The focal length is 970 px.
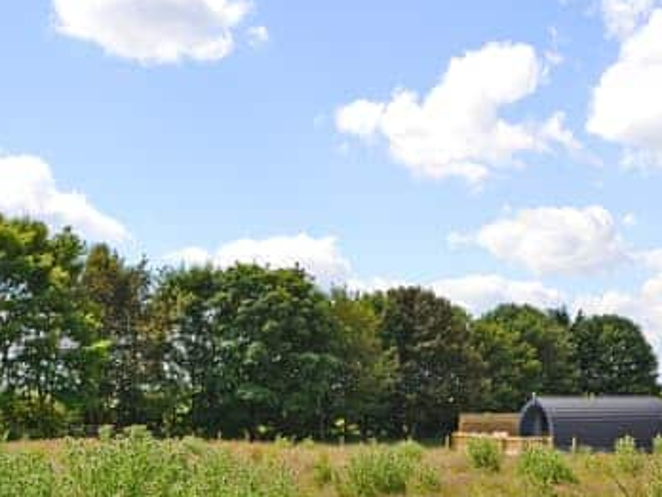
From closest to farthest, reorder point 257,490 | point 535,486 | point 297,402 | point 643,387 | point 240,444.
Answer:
1. point 257,490
2. point 535,486
3. point 240,444
4. point 297,402
5. point 643,387

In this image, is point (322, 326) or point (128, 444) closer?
point (128, 444)

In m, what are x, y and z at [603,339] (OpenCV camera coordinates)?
(15.91, 5.30, 55.46)

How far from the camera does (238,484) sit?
23.9 feet

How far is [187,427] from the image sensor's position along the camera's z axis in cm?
3592

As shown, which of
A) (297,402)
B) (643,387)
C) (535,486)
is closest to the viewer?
(535,486)

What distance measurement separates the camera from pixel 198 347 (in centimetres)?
3740

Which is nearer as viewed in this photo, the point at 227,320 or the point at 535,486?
the point at 535,486

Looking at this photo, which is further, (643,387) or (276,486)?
(643,387)

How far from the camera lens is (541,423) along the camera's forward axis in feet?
93.4

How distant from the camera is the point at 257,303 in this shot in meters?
36.5

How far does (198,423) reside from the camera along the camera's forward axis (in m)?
36.4

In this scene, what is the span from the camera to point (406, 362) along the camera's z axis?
43.6 meters

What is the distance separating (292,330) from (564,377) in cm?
2108

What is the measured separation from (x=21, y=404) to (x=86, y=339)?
9.24 feet

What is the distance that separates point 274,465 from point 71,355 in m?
23.9

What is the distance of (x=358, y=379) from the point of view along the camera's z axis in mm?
38539

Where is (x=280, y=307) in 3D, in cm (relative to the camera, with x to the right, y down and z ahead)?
(-187, 222, 3661)

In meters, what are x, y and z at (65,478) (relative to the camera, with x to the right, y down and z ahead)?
(-2.10, 1.83, 7.82)

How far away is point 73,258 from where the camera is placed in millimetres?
35965

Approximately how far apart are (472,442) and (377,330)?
28.7 meters

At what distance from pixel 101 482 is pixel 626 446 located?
9848mm

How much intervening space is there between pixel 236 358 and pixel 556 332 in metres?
22.3
